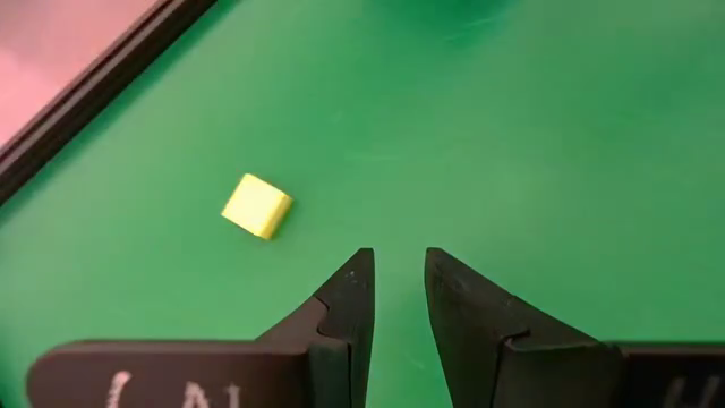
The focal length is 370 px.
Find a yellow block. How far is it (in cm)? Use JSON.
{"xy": [257, 205], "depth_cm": 21.5}
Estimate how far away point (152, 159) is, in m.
0.256
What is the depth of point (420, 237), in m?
0.211
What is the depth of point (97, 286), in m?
0.238
